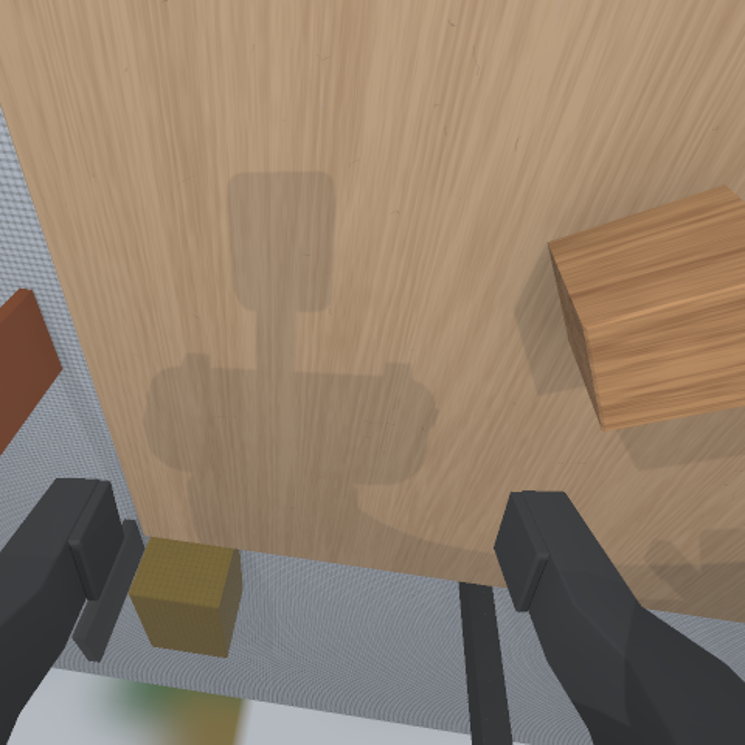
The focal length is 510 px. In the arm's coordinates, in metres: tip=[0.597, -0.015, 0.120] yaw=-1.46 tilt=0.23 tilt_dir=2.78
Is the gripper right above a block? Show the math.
Block: pixel (683, 309)
Going straight down, the gripper lands at: (355, 206)
Error right in the image ≈ 0.102 m
Error up in the image ≈ 0.001 m
Image right, in the arm's axes = (cos(yaw), sin(yaw)) = (cos(-1.46), sin(-1.46)) = (0.111, -0.994)
Image up, in the arm's axes = (-sin(yaw), cos(yaw)) = (0.994, 0.111)
Move = error right · image right + error up · image up = 0.102 · (0.111, -0.994) + 0.001 · (0.994, 0.111) = (0.012, -0.101) m
New position = tip + move = (0.597, -0.015) + (0.012, -0.101) = (0.609, -0.116) m
Distance to move = √(0.012² + (-0.101)²) = 0.102 m
Lined up (within 0.02 m)? 0.102 ≥ 0.02, so no
